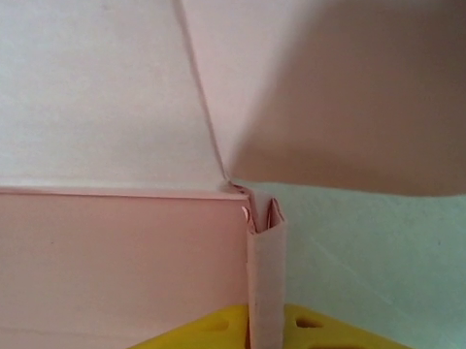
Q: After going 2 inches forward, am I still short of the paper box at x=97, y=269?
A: no
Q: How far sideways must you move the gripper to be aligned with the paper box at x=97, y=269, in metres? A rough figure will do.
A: 0.05 metres to the left, more or less.
